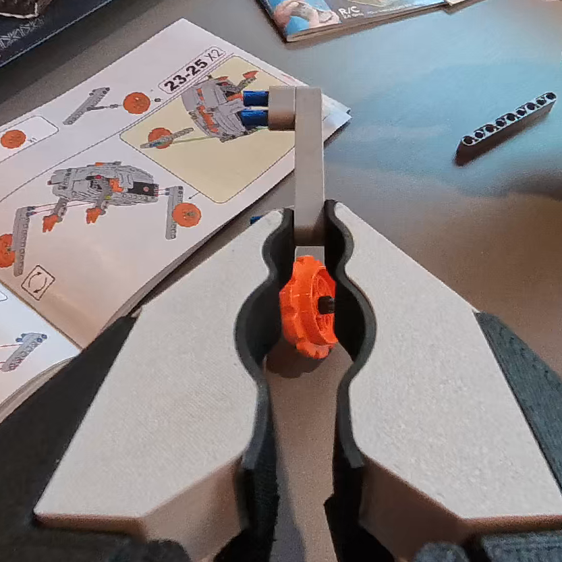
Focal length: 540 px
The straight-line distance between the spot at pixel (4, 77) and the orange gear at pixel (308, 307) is 0.23 m.
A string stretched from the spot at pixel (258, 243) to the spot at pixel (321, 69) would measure 0.23 m.
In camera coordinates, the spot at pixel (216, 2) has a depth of 0.34 m.
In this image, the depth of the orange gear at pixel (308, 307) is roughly 0.20 m.
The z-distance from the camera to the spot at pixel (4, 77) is 0.31 m.
